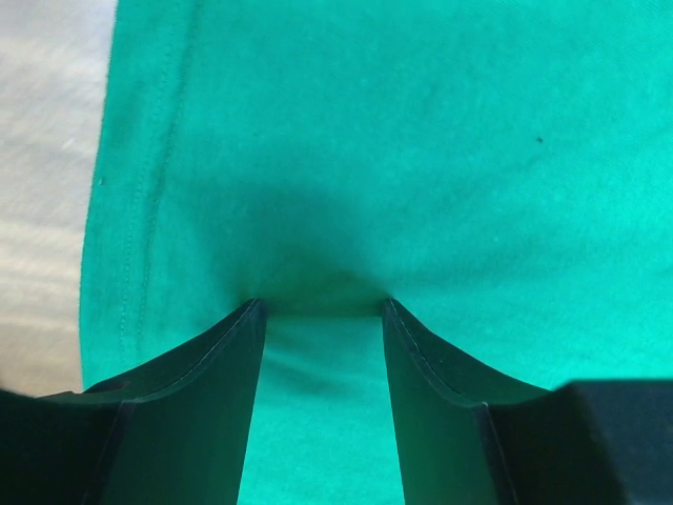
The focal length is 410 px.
60 millimetres forward along the gripper axis — would that still leave it short of the green cloth located at [323, 158]? (Y/N)
N
